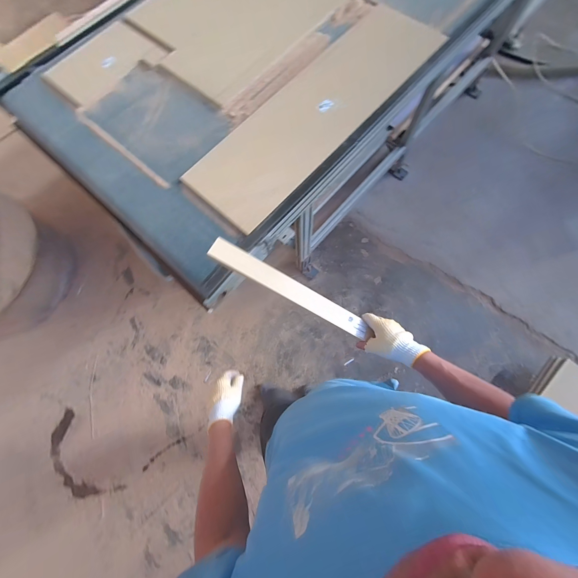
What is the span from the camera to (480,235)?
5.584ft

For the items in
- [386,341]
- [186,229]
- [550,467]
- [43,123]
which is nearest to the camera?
[550,467]

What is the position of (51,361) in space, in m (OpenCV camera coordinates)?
(-1.380, 0.420, 1.526)

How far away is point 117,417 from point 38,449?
0.423 metres

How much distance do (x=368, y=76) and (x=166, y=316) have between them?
5.202 ft

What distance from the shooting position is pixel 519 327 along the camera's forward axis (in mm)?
1451

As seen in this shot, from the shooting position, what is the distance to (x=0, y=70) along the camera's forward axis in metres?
1.074

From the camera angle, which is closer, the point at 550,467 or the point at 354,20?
the point at 550,467

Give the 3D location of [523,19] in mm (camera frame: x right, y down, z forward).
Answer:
(1556, -1789, 1744)

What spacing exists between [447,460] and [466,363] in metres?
1.441

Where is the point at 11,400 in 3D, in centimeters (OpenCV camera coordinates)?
(-155.0, 62.4, 146.5)

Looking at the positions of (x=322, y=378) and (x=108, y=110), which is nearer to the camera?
(x=108, y=110)

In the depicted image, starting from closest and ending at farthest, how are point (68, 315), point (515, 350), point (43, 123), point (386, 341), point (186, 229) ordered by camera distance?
point (386, 341) < point (186, 229) < point (43, 123) < point (515, 350) < point (68, 315)

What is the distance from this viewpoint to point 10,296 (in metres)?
1.306

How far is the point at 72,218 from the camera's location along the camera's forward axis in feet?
5.506

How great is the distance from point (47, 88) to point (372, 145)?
1527 millimetres

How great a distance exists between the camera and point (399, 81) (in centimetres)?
111.1

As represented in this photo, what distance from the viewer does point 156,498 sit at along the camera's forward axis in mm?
1304

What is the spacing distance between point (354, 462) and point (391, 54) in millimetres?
1414

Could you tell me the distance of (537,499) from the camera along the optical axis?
0.185m

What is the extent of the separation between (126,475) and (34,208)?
1.560 m

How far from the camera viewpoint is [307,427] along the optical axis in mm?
474
